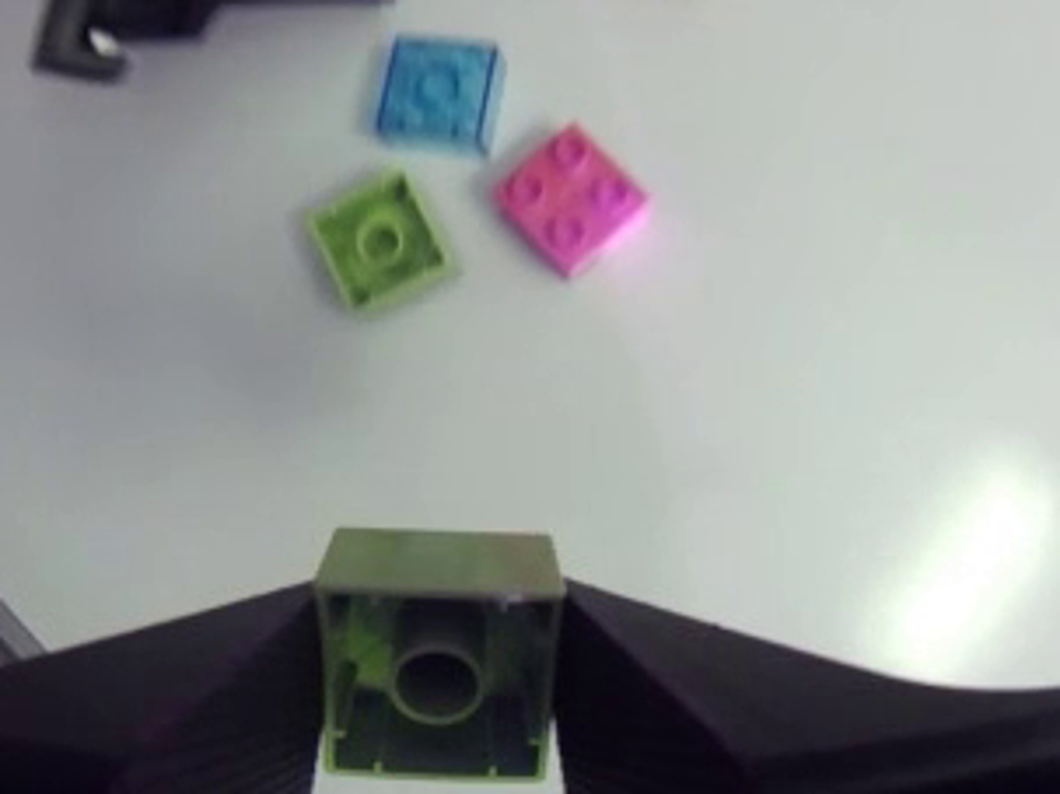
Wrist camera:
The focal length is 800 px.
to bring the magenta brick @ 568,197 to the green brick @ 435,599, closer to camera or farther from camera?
closer
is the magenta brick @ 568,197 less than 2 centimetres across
No
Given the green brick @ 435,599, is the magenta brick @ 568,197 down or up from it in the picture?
up
